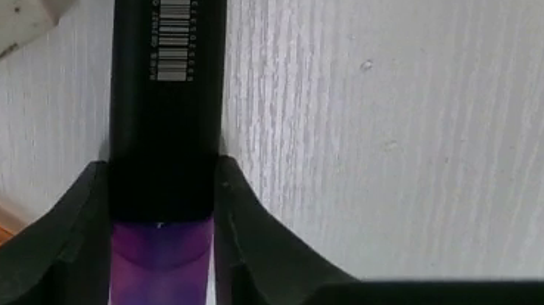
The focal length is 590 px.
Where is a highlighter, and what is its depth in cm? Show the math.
Location: (170, 27)
Endpoints: (111, 113), (220, 117)
Size in pixels = √((220 − 111)² + (117 − 113)²) = 109 px
Real size ≈ 2.5 cm
Depth = focal length × real size / size in pixels = 590 × 2.5 / 109 = 13.5 cm
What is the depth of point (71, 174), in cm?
15.0
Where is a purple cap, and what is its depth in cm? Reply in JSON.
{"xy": [159, 258], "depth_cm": 14.0}
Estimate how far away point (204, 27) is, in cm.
12.9
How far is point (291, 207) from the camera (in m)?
0.158
